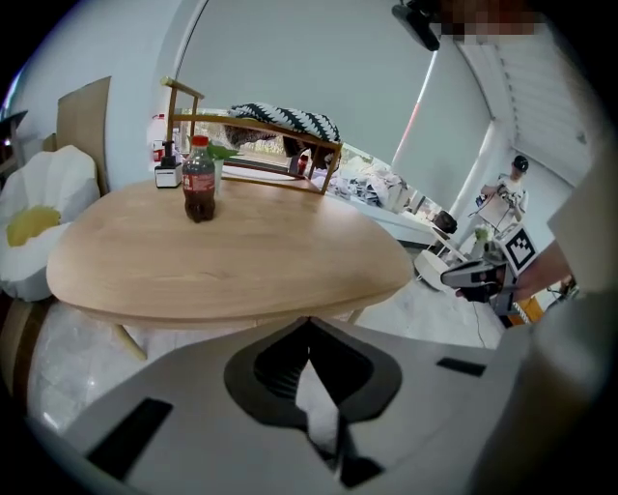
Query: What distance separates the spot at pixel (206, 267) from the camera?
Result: I'd say 19cm.
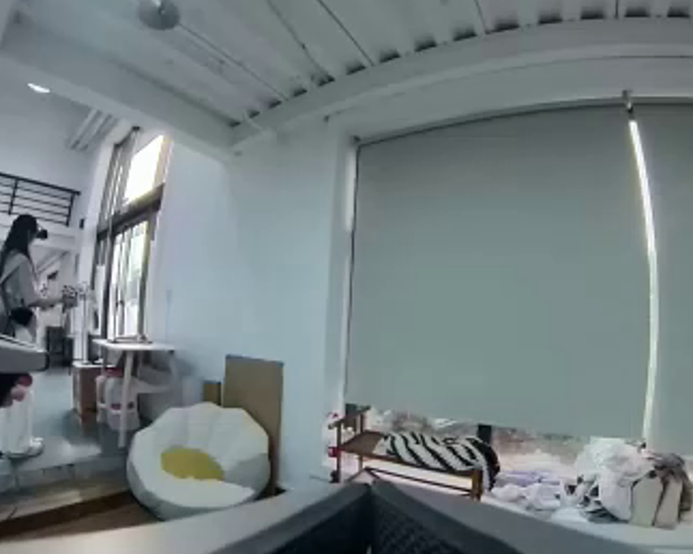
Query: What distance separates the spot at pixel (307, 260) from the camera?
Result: I'd say 212cm.
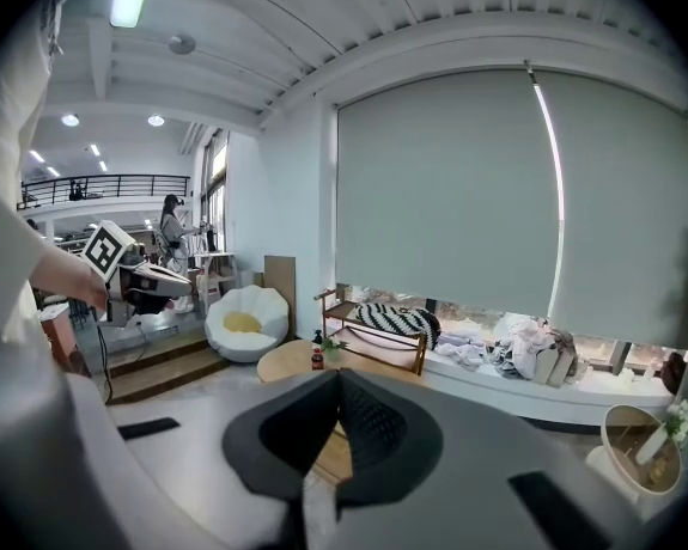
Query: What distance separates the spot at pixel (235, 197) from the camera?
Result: I'd say 260cm.
